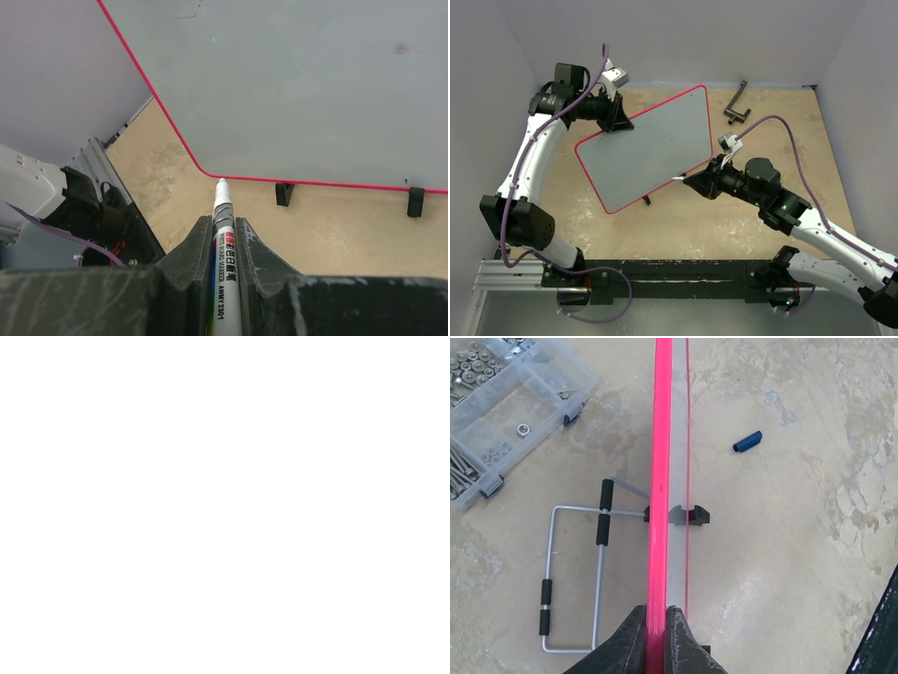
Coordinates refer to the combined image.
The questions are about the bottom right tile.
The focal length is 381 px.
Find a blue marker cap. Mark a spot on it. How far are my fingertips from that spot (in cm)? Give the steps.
Where the fingertips would meet: pixel (658, 616), depth: about 14.8 cm
Blue marker cap: pixel (748, 441), depth: about 47.8 cm
Ahead = object depth - fingertip depth = 47.8 - 14.8 = 33.0 cm
Right of the fingertips: about 9.6 cm
Down from the fingertips: about -16.6 cm
Total distance = sqrt(ahead^2 + right^2 + down^2) = sqrt(33.0^2 + 9.6^2 + (-16.6)^2) = 38.2 cm
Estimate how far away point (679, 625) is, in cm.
11.9
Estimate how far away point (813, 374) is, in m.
0.535
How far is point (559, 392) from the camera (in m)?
0.415
